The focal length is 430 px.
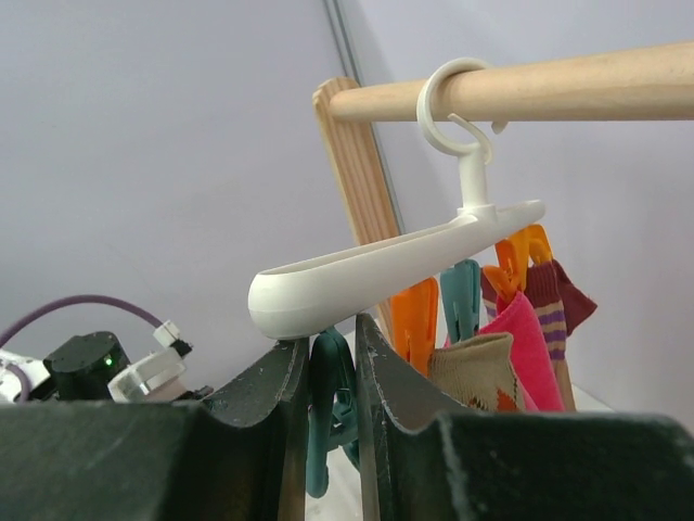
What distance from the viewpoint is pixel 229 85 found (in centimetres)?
83.0

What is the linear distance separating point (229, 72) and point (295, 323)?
83.5 centimetres

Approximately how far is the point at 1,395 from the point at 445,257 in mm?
504

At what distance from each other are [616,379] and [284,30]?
841 mm

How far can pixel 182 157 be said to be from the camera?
84.2 cm

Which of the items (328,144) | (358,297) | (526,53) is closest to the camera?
(358,297)

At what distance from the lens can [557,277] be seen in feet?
0.913

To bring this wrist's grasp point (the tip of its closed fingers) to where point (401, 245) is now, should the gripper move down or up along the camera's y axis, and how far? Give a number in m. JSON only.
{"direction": "up", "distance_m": 0.027}

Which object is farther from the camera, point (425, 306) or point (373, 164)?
point (373, 164)

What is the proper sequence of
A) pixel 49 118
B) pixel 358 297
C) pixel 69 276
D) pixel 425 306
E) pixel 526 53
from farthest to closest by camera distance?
pixel 69 276, pixel 49 118, pixel 526 53, pixel 425 306, pixel 358 297

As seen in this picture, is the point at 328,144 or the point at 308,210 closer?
the point at 328,144

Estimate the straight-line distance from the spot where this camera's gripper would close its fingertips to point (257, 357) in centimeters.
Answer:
94.9

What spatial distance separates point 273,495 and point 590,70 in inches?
7.65

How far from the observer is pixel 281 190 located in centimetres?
94.0

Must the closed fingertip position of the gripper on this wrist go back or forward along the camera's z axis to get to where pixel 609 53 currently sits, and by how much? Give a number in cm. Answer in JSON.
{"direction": "forward", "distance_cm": 2.1}

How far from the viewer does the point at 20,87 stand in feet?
2.332

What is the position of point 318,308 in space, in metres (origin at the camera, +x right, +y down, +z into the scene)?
(-0.008, 0.012, 0.117)

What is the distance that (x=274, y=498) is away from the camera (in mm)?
62

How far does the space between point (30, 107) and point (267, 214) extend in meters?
0.458

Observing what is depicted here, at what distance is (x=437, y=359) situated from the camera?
20.9 cm

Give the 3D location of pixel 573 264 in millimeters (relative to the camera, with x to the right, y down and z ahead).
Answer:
(308, 0, 575)

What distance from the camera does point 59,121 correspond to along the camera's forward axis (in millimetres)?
745

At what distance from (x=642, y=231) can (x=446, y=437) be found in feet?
1.727

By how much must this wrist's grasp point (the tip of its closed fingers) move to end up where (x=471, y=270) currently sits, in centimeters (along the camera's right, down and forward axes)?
(7.1, -1.6, 8.2)

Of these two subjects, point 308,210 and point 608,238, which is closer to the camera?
point 608,238

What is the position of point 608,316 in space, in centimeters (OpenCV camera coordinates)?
(34.8, 6.9, 55.8)

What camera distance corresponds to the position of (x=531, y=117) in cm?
20.5
